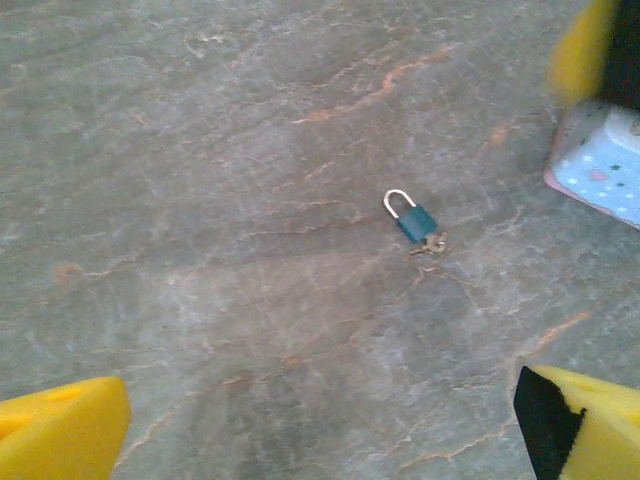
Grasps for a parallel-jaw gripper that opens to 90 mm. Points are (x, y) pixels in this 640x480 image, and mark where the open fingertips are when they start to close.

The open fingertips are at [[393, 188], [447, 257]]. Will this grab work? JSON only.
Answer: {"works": true}

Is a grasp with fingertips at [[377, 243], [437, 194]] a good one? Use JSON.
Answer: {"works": true}

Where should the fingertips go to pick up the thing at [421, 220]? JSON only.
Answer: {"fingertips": [[393, 240], [435, 210]]}

